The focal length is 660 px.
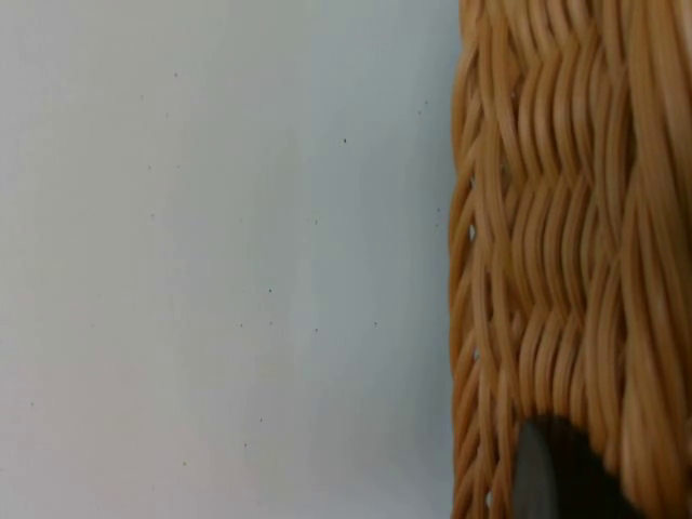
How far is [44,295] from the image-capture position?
19.6cm

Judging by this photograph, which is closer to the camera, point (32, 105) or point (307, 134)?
point (32, 105)

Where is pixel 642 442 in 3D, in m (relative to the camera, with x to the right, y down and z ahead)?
(0.041, 0.024, 0.094)

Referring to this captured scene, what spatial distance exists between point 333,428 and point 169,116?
0.435 feet

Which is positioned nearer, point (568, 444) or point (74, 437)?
point (568, 444)

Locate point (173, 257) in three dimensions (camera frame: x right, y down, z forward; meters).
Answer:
(-0.058, -0.004, 0.219)

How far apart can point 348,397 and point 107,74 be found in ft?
0.475

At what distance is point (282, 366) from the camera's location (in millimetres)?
249

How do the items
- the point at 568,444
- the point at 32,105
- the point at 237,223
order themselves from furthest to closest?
1. the point at 237,223
2. the point at 32,105
3. the point at 568,444

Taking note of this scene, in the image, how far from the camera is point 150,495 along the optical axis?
0.221 m

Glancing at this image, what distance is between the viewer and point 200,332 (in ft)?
0.745

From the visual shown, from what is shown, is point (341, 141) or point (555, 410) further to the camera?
point (341, 141)

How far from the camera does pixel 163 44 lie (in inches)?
8.36

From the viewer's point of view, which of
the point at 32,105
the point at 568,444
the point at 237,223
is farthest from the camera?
the point at 237,223

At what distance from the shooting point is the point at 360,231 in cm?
25.8

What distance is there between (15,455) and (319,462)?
111 millimetres

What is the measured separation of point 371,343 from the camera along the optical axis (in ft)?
0.855

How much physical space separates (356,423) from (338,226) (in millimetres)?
78

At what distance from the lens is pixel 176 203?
0.219m

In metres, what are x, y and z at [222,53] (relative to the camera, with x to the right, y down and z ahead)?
(-0.043, -0.074, 0.225)

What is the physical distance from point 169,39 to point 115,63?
0.066 ft

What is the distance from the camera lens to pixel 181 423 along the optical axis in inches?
8.86

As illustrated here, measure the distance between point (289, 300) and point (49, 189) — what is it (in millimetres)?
91
